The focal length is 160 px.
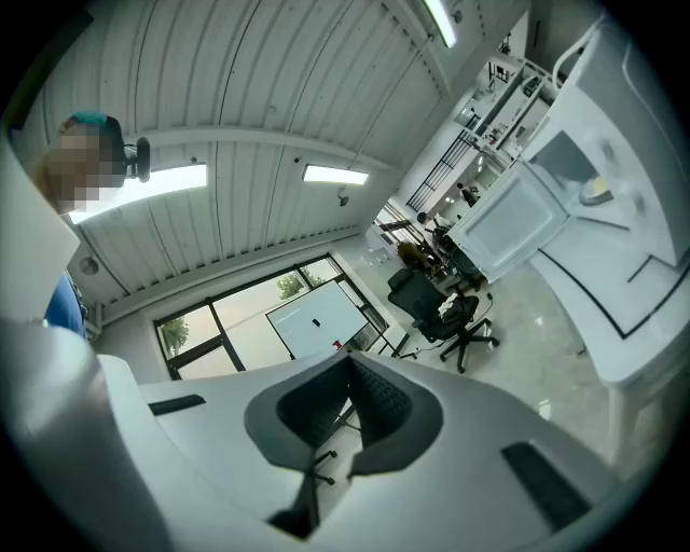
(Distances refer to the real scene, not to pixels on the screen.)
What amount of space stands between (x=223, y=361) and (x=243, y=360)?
11.32 inches

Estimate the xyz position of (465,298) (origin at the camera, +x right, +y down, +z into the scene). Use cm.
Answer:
(105.5, 23.3, 123.8)

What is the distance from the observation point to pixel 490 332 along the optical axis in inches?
47.45

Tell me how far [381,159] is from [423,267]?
2601 millimetres

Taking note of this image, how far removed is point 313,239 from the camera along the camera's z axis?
3.31m

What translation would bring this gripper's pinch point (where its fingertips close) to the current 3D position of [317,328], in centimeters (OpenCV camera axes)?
(-34.7, 66.8, 189.1)

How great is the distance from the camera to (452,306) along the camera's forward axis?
49.73 inches

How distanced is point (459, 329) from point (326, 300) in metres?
1.67

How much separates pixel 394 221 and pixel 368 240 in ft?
3.88

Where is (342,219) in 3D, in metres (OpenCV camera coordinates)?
(-0.068, -1.187, 3.594)

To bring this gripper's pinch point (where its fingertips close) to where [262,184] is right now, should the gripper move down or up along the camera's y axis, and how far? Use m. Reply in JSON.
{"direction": "up", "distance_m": 1.104}

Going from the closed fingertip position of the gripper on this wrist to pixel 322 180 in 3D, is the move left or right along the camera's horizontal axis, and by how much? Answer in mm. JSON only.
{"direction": "left", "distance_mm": 268}

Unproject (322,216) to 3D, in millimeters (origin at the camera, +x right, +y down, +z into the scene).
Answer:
(-435, -1080, 3058)

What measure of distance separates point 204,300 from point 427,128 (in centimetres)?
511.0

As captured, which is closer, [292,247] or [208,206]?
[208,206]

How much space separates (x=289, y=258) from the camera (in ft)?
9.80

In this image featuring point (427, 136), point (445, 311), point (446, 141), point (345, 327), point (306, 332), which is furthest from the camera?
point (446, 141)

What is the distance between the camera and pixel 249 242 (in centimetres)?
230.7

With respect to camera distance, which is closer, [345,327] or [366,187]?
[345,327]

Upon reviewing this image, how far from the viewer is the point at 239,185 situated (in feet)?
5.00

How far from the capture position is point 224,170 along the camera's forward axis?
1266mm

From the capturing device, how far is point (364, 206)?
3731mm

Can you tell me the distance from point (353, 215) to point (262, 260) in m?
2.26

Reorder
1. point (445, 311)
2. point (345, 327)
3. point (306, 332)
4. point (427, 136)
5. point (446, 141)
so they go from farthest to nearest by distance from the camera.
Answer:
1. point (446, 141)
2. point (427, 136)
3. point (345, 327)
4. point (306, 332)
5. point (445, 311)

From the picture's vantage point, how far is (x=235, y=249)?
221.3 centimetres

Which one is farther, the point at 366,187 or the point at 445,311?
the point at 366,187

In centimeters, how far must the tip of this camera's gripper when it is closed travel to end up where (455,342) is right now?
174.4
